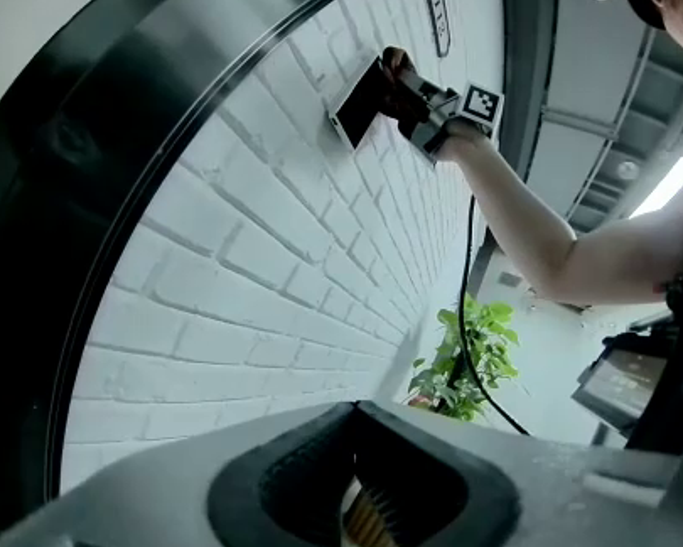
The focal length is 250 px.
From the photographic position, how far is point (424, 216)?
2.814ft

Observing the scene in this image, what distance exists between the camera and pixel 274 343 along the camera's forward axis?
416 mm

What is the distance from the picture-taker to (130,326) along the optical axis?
215 millimetres

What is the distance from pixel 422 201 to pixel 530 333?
4.617 metres

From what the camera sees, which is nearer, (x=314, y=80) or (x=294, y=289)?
(x=314, y=80)

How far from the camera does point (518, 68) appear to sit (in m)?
1.289

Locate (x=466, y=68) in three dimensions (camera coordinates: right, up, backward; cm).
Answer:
(45.5, 77.9, -74.9)

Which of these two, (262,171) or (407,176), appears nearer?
(262,171)

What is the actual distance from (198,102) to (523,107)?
2426mm

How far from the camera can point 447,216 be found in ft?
3.855

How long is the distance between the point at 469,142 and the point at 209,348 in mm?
485

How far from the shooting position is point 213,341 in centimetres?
31.0

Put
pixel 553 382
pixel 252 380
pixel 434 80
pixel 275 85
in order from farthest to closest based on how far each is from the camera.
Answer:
pixel 553 382 → pixel 434 80 → pixel 252 380 → pixel 275 85

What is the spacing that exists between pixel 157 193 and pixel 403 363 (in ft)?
5.074

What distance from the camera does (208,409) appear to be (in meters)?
0.329

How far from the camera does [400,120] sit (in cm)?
42.0

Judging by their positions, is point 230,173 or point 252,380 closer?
point 230,173

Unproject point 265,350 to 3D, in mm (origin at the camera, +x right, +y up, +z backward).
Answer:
(-126, -126, -402)

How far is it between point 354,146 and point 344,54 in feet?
0.466

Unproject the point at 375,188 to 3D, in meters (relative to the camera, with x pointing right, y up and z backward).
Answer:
(0.070, 0.180, -0.519)

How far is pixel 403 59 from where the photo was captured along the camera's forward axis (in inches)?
14.28

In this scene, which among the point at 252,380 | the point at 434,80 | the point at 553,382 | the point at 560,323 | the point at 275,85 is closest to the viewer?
the point at 275,85

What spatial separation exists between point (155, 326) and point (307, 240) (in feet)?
0.806
